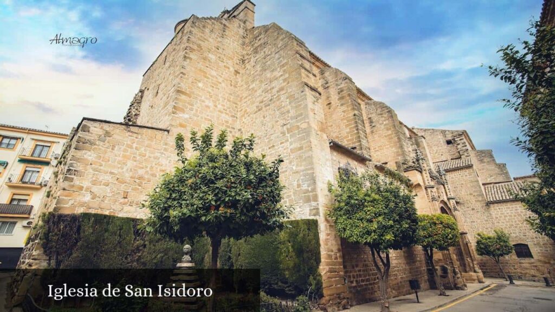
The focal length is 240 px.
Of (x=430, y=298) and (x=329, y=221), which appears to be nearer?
(x=329, y=221)

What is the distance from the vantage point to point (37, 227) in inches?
255

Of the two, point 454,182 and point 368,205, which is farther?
point 454,182

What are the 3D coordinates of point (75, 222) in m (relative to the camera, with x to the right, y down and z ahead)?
(-5.38, 1.77, 6.27)

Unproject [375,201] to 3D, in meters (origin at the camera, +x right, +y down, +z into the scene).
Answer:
(3.20, 1.50, 7.73)

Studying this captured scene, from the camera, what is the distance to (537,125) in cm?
488

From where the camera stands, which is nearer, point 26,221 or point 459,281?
point 459,281

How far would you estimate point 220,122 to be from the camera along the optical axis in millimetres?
11625

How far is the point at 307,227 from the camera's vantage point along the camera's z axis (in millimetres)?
7262

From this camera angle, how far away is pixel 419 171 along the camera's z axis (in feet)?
46.3

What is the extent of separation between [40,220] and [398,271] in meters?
13.5

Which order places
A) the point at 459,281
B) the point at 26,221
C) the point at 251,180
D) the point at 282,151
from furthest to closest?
the point at 26,221, the point at 459,281, the point at 282,151, the point at 251,180

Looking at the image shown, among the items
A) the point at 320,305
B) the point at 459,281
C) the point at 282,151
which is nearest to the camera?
the point at 320,305

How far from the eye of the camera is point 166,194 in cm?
521

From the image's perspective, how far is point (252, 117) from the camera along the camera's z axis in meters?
11.6

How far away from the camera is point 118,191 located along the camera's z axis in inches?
298

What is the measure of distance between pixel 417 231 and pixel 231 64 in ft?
39.5

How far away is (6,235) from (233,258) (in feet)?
78.2

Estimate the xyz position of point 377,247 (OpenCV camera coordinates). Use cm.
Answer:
(334, 305, 788)

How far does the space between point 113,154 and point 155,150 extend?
1.37m

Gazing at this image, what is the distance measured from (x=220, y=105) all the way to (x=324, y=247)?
8371mm

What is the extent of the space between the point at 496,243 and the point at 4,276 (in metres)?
32.1

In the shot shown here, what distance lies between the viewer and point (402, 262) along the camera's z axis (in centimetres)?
1155
